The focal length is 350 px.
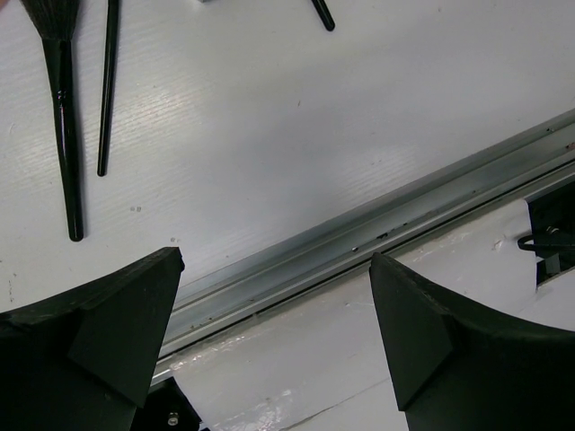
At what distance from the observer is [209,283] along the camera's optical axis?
13.19 inches

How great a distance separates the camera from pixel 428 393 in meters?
0.089

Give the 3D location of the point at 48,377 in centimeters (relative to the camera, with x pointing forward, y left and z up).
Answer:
(6.9, 4.7, -3.1)

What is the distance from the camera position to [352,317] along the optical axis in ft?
1.207

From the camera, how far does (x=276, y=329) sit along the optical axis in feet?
1.161

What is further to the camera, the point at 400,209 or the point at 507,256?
the point at 507,256

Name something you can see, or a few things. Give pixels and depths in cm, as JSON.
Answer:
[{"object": "black brushes", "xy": [65, 135], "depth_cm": 26.2}]

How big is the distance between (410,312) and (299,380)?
31.6 cm

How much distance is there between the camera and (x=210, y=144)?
0.967 feet

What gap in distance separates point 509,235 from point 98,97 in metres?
0.416

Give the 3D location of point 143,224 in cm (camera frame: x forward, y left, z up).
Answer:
(30.3, 12.4, -0.5)

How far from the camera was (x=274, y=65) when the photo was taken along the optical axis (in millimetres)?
287

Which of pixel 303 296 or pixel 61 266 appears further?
pixel 303 296

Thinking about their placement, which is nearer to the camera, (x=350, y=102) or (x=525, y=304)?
(x=350, y=102)

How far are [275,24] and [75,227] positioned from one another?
0.753 feet

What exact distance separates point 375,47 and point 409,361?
275 mm

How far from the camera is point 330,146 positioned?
1.037 ft

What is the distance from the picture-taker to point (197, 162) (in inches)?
11.69
